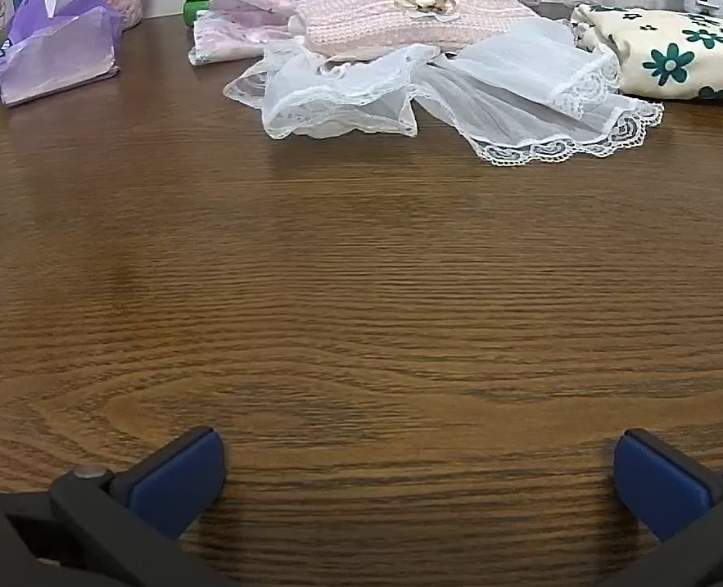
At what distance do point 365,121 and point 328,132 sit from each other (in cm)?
3.3

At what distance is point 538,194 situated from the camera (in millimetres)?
258

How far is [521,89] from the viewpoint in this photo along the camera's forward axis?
1.025 feet

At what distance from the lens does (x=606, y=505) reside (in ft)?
0.45

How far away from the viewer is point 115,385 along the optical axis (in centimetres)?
18.2

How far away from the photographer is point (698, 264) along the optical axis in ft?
0.70

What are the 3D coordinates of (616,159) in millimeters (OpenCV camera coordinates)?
(126, -67, 283)

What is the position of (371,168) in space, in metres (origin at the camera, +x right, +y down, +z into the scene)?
(0.004, -0.059, 0.284)

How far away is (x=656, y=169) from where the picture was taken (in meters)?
0.28

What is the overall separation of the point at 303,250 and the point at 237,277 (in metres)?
0.03

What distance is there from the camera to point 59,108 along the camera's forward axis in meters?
0.40

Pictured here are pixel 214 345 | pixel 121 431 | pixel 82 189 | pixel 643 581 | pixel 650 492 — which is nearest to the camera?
pixel 643 581

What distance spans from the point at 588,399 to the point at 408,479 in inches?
2.29

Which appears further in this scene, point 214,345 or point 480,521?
point 214,345

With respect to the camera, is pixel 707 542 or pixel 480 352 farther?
pixel 480 352

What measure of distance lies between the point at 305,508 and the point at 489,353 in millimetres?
75

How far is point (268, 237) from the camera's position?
242 millimetres

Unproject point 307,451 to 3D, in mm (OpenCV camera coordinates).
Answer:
(-15, 42, 160)

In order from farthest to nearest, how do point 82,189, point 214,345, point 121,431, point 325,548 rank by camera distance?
point 82,189
point 214,345
point 121,431
point 325,548

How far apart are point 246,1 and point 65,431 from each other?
37.4 cm

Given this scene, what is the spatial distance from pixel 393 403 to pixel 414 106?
0.708 feet

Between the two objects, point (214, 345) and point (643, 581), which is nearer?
point (643, 581)

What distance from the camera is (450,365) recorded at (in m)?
0.18
